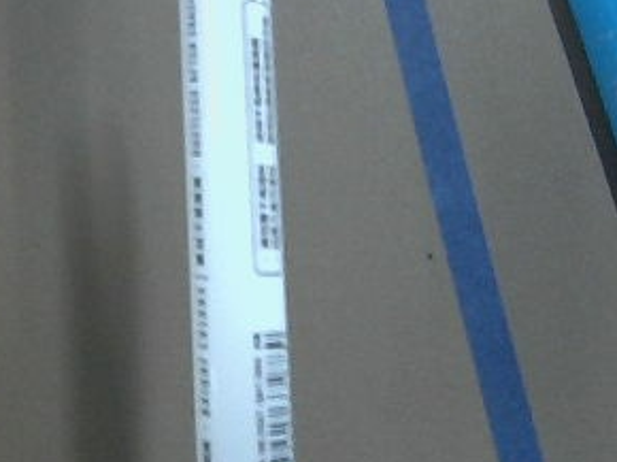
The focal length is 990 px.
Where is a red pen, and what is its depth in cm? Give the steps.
Position in the image: (241, 345)
Edge pixels: (190, 250), (281, 247)
Span in pixels = sqrt((281 - 190)^2 + (250 - 247)^2) = 91 px
True span ≈ 1.4 cm
Distance = focal length * true span / span in pixels = 990 * 1.4 / 91 = 15.2 cm
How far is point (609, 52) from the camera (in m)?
0.229
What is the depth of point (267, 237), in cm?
14.7
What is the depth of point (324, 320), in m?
0.223
